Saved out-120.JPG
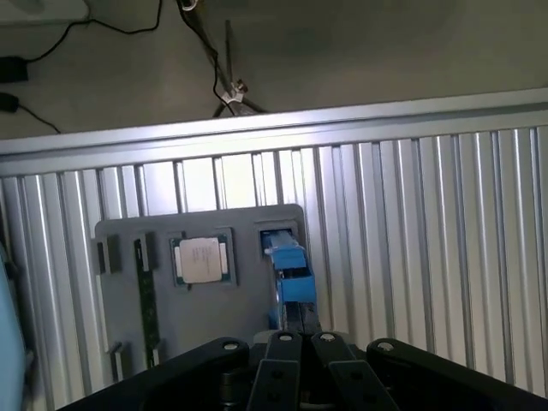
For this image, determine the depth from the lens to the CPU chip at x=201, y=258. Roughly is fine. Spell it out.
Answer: Thirty-two centimetres
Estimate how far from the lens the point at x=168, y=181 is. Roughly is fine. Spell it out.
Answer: Thirty-three centimetres
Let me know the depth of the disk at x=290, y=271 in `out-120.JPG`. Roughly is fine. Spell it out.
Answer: Eighteen centimetres
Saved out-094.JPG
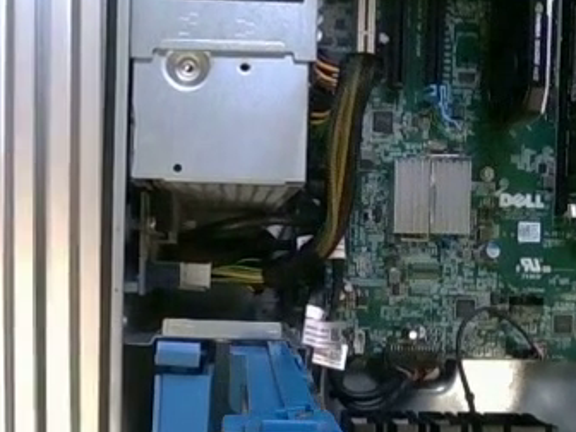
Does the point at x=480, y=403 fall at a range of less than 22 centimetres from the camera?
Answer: No
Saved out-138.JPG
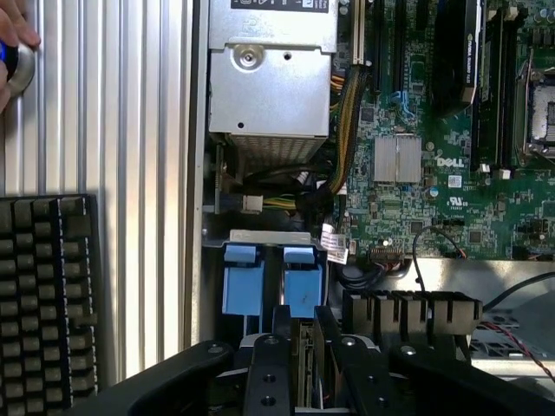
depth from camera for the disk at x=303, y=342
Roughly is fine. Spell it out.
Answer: Twenty centimetres
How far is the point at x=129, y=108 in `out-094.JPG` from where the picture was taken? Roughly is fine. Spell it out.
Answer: Twenty-four centimetres
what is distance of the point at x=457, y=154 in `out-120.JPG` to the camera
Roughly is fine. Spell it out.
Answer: Thirty-four centimetres
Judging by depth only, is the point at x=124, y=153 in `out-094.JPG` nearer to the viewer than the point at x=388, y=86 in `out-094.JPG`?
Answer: Yes
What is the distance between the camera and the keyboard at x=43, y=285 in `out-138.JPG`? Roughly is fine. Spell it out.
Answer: Thirty-one centimetres
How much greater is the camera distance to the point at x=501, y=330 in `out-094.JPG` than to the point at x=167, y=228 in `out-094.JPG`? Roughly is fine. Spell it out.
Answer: Eleven centimetres
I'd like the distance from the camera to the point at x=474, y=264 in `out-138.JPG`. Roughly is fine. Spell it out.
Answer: Thirty-four centimetres
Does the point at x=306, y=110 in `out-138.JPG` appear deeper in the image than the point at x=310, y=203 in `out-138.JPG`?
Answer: No
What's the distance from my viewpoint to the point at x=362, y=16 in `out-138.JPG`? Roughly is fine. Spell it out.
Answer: Thirty-one centimetres
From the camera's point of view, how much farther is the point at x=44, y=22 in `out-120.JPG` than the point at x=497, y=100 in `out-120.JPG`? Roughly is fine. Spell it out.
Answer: Eighty centimetres
